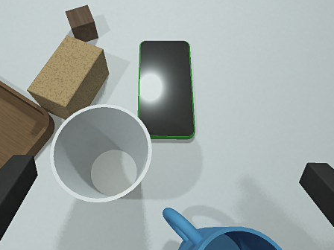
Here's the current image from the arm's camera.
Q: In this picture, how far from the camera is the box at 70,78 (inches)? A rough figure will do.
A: 11 in
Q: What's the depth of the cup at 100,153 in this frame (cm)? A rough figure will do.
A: 30 cm
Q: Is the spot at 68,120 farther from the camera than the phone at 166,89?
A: nope
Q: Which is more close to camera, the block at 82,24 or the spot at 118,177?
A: the spot at 118,177
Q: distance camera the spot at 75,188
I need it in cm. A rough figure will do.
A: 21 cm
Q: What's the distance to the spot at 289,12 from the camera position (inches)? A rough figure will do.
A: 16 in
